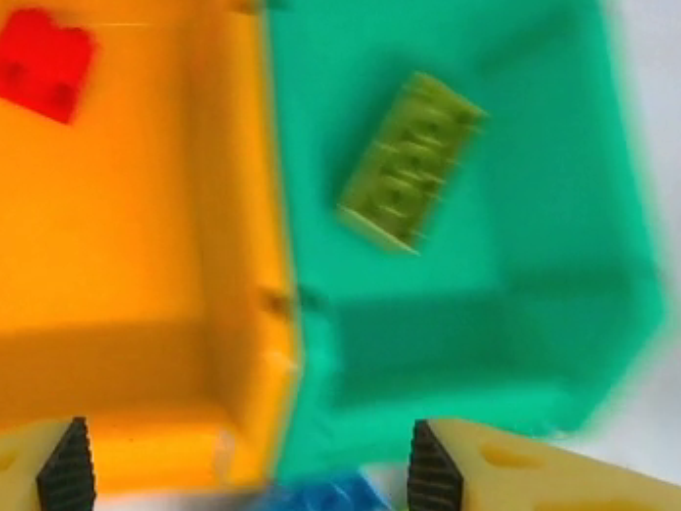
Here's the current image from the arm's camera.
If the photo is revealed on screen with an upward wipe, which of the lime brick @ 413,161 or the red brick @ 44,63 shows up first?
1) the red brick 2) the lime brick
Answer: 2
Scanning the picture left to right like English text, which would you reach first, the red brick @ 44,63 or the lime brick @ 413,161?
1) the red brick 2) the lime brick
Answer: 1
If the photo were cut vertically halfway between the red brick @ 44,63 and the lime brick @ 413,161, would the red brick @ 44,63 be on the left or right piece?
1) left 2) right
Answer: 1
